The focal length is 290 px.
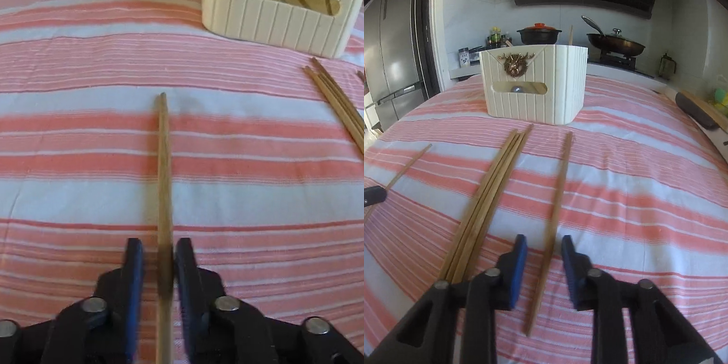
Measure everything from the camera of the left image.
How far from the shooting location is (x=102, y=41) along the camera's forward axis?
233mm

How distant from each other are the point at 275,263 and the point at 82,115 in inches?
5.57

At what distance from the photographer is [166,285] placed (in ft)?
0.387

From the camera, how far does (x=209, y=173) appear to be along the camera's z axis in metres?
0.159

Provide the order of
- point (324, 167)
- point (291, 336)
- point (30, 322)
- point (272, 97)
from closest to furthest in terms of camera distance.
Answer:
point (291, 336) < point (30, 322) < point (324, 167) < point (272, 97)

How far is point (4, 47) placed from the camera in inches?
8.72

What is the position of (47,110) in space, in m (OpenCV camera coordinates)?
(-0.088, -0.047, 0.176)

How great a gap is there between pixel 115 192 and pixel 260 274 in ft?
0.268

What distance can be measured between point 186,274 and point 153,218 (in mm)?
50

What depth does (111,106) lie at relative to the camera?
0.600ft

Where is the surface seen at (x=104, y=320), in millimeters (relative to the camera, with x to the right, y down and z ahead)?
(-20, 38, 71)

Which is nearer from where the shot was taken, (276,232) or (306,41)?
(276,232)

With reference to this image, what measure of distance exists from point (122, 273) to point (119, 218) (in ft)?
0.159

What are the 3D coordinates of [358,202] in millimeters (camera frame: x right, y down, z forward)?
(109, 13, 159)

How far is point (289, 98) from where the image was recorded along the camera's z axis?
0.211 metres

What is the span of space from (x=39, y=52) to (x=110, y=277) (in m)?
0.217

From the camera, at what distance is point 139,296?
0.087 metres

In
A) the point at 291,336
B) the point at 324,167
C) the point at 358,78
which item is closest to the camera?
the point at 291,336

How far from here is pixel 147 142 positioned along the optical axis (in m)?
0.168

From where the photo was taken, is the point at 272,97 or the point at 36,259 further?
the point at 272,97

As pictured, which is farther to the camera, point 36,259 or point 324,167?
point 324,167

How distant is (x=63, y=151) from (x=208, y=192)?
0.084 meters

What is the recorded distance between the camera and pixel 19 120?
169 millimetres
